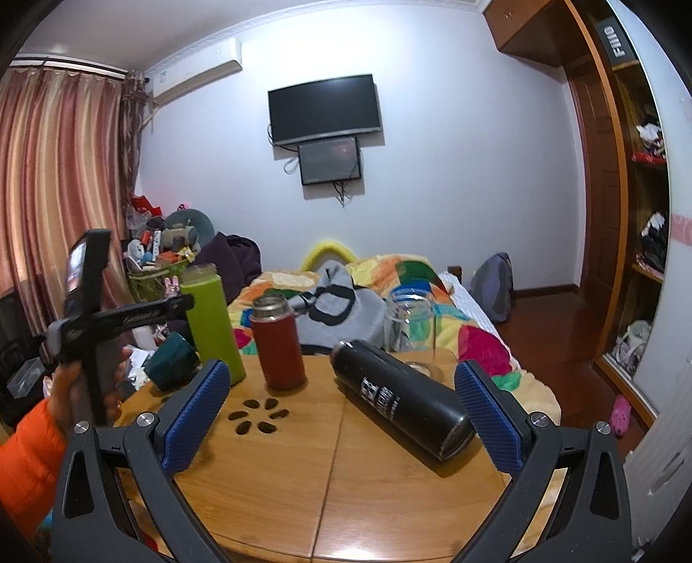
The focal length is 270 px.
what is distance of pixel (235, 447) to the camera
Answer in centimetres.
24.7
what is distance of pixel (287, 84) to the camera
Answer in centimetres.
151.2
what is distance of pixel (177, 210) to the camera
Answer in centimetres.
184.4
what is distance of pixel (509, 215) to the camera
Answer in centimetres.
167.2
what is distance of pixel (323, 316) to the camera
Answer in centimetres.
63.4
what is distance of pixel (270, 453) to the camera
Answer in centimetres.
24.0
